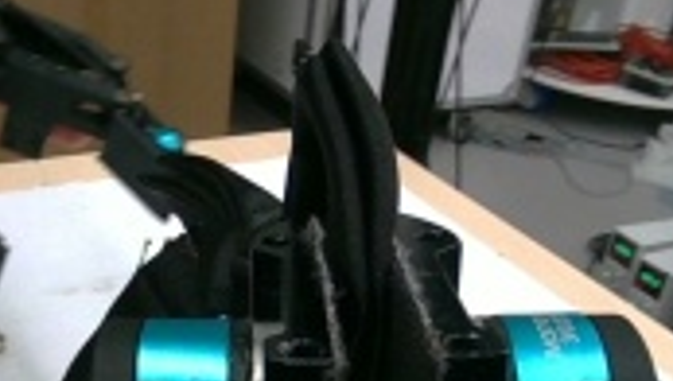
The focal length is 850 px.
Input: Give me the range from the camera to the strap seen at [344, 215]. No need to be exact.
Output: 0.1 meters
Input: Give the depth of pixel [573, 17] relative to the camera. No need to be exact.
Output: 3.1 meters
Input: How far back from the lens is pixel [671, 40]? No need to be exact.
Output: 2.9 meters
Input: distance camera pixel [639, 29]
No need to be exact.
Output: 2.9 meters
